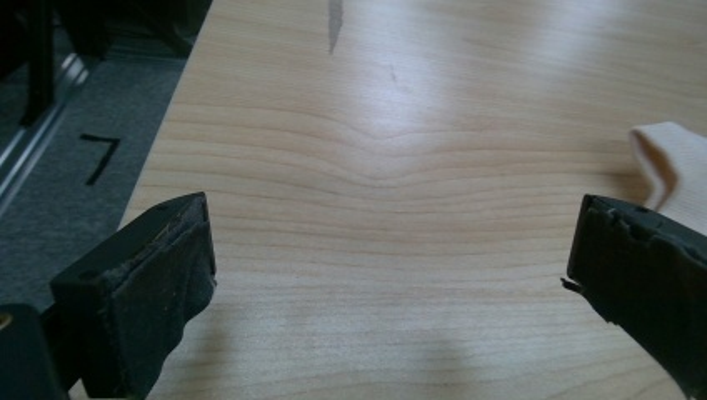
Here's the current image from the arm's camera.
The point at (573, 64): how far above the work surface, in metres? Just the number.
0.000
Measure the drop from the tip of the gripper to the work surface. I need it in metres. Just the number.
0.020
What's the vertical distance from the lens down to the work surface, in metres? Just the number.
0.111
